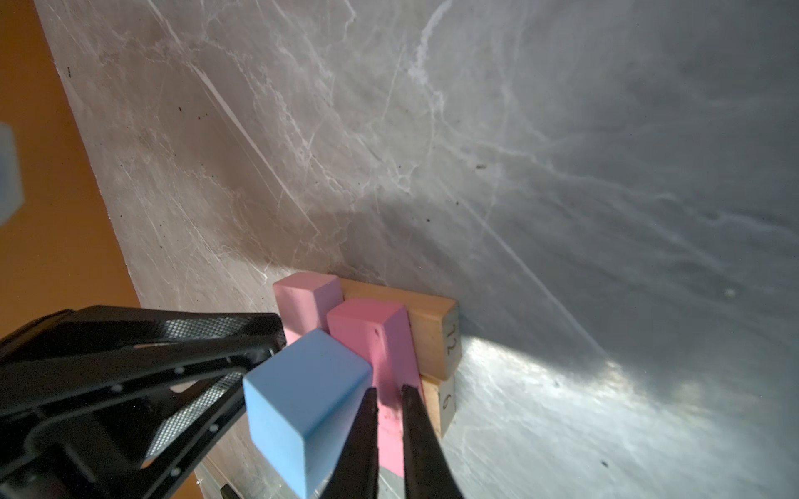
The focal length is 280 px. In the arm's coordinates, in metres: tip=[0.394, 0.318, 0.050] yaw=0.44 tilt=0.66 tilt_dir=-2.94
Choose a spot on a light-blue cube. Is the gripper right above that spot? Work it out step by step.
Light-blue cube: pixel (303, 401)
Where the gripper would land: (391, 397)
Gap right in the picture ≈ -0.014 m
Gap up in the picture ≈ 0.011 m
Picture right, in the arm's axes = (cos(yaw), sin(yaw)) = (cos(0.44), sin(0.44)) = (0.905, 0.426)
Picture up, in the arm's axes = (-sin(yaw), cos(yaw)) = (-0.426, 0.905)
Move = gap right × picture right + gap up × picture up = -0.014 × (0.905, 0.426) + 0.011 × (-0.426, 0.905) = (-0.017, 0.004) m
Goal = tip + move = (0.394, 0.318) + (-0.017, 0.004) = (0.377, 0.322) m
Length of the move = √((-0.017)² + 0.004²) = 0.017 m
Lined up (within 0.02 m)? 0.017 < 0.02, so yes
